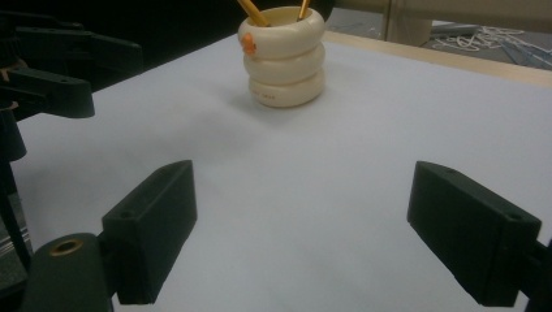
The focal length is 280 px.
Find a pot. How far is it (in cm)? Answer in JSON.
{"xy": [283, 55], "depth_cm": 31.1}
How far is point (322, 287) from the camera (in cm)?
18.8
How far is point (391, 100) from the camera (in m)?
0.344
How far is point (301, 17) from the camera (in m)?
0.341
